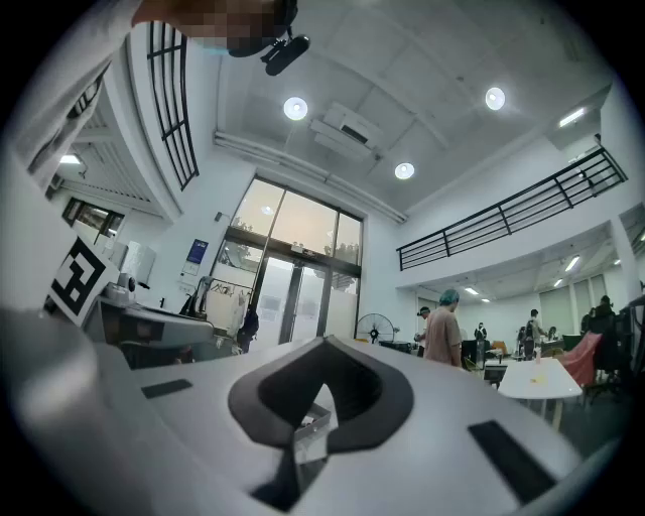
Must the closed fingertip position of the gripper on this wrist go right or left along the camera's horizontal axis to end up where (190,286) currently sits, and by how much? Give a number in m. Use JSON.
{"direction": "left", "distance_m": 2.381}

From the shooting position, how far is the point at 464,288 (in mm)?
3939

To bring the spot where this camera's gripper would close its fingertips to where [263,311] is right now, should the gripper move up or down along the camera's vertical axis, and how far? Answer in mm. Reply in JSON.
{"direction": "down", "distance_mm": 987}

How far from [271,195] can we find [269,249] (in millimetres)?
1582

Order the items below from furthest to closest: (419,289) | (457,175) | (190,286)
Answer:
1. (419,289)
2. (457,175)
3. (190,286)

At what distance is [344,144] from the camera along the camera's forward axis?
3.319 meters

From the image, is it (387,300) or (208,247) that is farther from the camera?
(387,300)

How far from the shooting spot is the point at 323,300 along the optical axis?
3.580 meters

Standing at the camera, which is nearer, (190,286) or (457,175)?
(190,286)

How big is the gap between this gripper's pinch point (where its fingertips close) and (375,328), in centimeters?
327.5

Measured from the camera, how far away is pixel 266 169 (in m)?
3.528

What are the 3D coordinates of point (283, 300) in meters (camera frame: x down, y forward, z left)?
(0.851, 3.188, 0.897)

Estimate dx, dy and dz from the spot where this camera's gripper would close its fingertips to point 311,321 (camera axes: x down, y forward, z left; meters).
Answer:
(1.323, 3.221, 0.291)

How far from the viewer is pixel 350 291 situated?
4.015 metres

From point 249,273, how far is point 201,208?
176.2 cm

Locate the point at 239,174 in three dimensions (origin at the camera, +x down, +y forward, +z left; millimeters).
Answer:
(-2144, 3162, 2110)

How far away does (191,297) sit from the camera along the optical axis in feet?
6.851

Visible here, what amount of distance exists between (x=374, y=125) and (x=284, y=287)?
4366 millimetres

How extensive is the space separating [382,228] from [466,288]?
348.9cm

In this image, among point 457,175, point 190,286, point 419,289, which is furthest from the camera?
point 419,289

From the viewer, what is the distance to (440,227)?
3562mm

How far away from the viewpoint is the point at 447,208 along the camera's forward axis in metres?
3.446

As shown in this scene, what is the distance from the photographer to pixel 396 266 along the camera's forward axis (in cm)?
464.2

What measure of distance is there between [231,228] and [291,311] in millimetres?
2292

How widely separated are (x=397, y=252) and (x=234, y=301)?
4.860 metres

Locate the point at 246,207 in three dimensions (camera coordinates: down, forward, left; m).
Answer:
(-1.339, 3.369, 1.924)

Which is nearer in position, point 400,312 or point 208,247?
point 208,247
